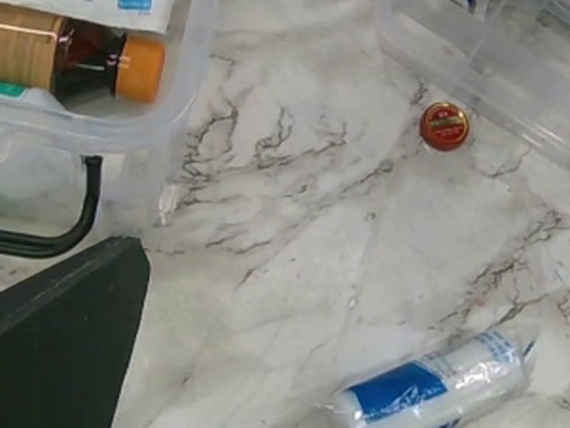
How far back from the lens is the roll at x=427, y=396? In mm, please.
=> around 310 millimeters
I'd like the distance from the camera to point x=160, y=423. In mm, please.
=> around 321 millimeters
Can you tell how far point x=544, y=82 is from the camera? In mm, please.
=> around 409 millimeters
Can you tell me whether point x=114, y=319 or point x=315, y=129 is closer to the camera?
=> point x=114, y=319
